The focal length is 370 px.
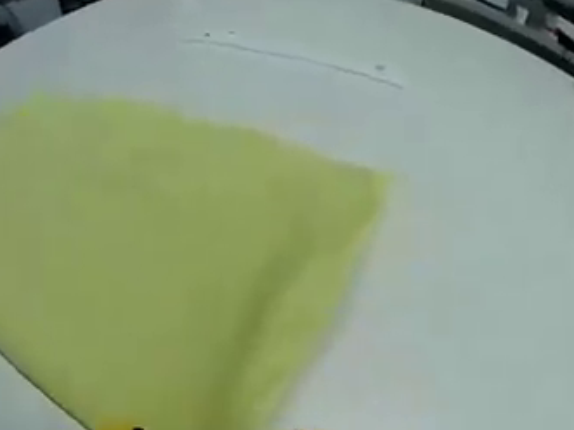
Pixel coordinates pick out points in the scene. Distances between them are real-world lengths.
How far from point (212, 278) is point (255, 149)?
0.363 feet

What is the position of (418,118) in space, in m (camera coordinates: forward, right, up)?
(0.333, 0.132, 0.095)

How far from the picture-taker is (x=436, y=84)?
407 mm

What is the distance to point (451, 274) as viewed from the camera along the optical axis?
0.205 m

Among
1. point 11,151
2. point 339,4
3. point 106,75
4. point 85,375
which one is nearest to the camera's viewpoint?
point 85,375

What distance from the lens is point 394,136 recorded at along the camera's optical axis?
11.95 inches

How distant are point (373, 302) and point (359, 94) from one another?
0.776 feet

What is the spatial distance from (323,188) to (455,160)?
0.455ft

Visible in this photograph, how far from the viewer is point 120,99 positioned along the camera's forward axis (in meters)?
0.318

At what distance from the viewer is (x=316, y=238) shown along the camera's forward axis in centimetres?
20.9

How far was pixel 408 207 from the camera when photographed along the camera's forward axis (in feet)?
0.792

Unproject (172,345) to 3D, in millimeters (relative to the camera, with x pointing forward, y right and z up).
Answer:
(156, -52, -61)

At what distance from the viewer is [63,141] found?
10.50 inches

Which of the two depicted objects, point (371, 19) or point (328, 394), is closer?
point (328, 394)

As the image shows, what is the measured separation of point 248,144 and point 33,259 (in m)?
0.168

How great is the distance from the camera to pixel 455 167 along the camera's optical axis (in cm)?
28.4

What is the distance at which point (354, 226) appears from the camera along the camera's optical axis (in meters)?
0.218

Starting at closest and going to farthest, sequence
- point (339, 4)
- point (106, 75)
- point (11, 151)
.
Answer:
point (11, 151) → point (106, 75) → point (339, 4)

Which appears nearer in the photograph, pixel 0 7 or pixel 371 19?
pixel 371 19

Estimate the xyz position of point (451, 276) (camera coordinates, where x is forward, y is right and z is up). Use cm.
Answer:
(20.5, 10.2, -3.3)

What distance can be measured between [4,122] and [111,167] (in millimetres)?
196

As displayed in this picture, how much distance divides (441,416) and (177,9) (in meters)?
0.706

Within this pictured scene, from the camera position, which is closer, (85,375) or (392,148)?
(85,375)
